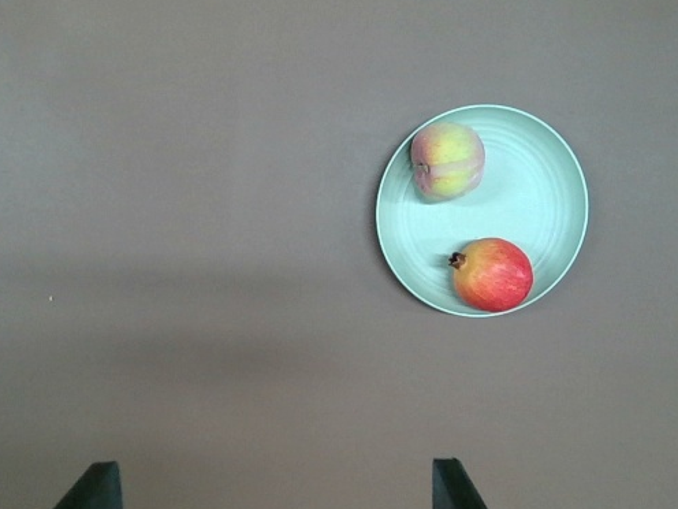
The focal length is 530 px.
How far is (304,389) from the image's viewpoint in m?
0.61

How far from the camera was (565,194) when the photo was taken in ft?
1.93

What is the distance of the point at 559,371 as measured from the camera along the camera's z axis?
608 millimetres

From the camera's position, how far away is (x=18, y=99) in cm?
58.0

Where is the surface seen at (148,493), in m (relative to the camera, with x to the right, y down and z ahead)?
(-0.231, 0.289, 0.615)

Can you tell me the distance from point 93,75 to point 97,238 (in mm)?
181

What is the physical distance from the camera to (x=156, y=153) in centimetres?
58.7

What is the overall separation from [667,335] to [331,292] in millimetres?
381

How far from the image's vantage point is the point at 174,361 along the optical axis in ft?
1.98

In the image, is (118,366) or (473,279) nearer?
(473,279)

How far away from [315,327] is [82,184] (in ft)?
1.02

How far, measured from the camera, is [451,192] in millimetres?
535

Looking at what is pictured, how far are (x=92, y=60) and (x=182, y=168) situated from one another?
15.4 cm

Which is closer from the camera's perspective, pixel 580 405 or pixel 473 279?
pixel 473 279

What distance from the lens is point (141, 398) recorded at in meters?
0.61

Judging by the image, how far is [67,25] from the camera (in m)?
0.57

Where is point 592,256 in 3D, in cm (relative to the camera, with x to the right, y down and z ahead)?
(28.1, 0.3, 59.9)

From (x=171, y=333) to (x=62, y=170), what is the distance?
8.75 inches

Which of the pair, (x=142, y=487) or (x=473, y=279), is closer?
(x=473, y=279)

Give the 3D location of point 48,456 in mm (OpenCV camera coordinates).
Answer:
(-352, 244, 610)

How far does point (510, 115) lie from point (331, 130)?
0.19 m
